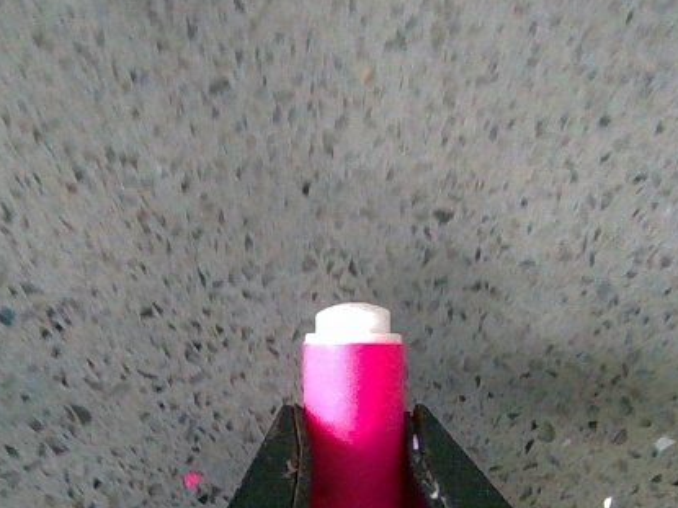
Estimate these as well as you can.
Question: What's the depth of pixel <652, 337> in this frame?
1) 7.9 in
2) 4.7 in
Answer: 2

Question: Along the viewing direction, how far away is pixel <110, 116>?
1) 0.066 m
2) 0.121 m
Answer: 2

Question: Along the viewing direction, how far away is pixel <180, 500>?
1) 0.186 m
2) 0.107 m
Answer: 2

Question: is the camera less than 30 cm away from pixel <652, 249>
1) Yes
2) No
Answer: 1

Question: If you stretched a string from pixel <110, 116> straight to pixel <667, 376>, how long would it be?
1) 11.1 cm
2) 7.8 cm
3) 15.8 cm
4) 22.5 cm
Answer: 1

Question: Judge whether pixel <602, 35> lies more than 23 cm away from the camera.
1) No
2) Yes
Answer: 1

